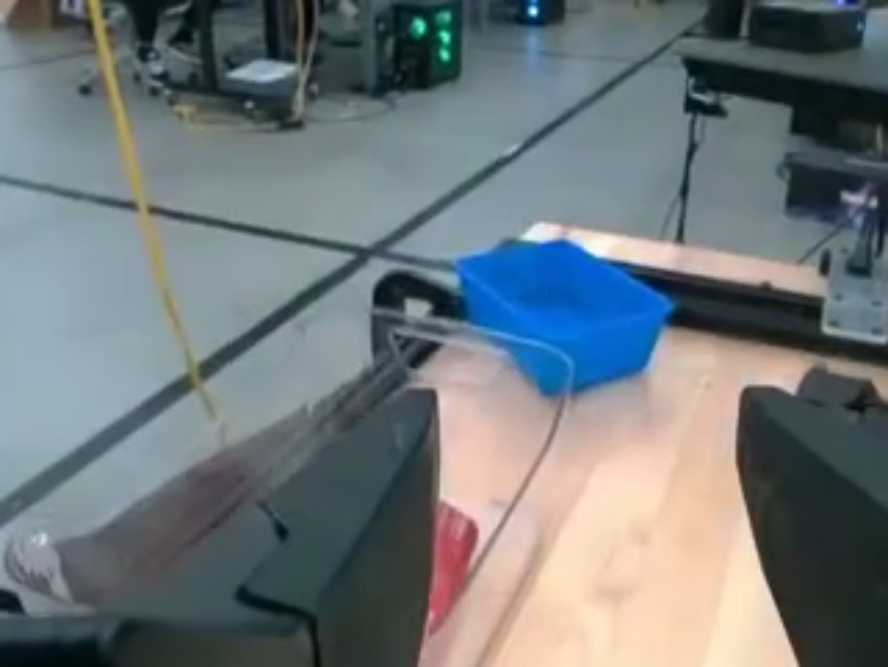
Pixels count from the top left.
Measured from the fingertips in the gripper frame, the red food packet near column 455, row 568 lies 3.5 cm left, 24.8 cm down and 28.0 cm forward.
